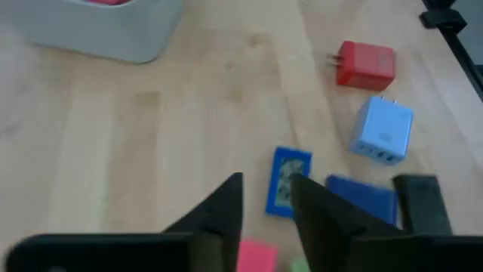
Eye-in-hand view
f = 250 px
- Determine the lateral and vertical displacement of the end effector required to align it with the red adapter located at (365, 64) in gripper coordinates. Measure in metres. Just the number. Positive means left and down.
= -0.124, -0.040
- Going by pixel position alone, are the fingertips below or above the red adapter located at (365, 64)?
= Below.
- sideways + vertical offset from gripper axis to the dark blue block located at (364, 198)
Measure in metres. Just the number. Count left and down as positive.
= -0.097, 0.069
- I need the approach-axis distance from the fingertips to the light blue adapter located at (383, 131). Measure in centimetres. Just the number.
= 12.5
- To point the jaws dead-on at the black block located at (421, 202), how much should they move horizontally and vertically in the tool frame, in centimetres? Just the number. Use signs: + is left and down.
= -14.9, 7.3
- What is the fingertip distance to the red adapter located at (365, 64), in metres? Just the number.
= 0.226
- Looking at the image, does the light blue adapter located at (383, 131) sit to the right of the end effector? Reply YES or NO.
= YES.
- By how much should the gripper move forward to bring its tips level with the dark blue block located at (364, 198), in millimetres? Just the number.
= 89
